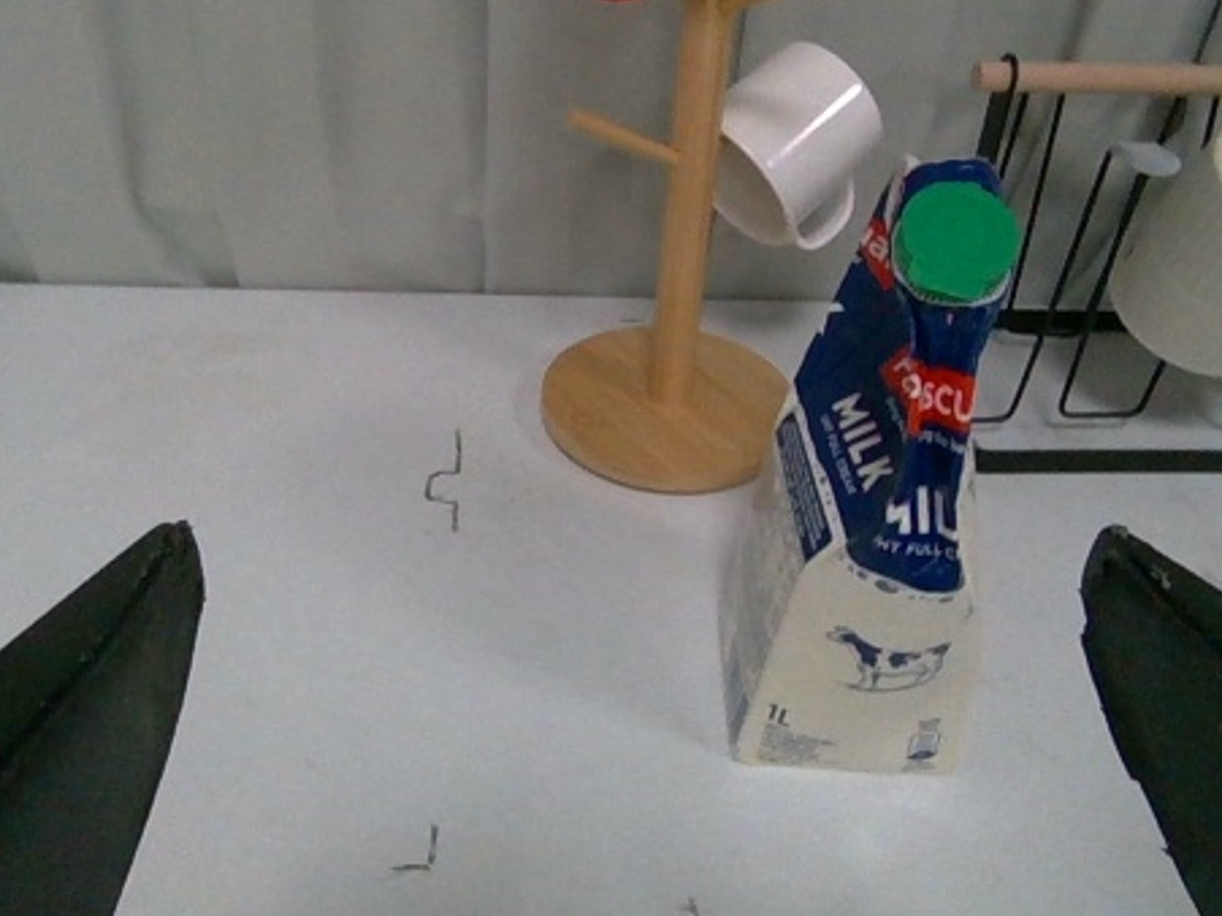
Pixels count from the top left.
(1) Across, is the green cap bigger than 1.3 centimetres?
Solution: Yes
(2) How far back from the lens is the green cap?
Solution: Approximately 27.6 centimetres
(3) If I'm looking through this camera, how far away is the milk carton?
Solution: Approximately 31.6 centimetres
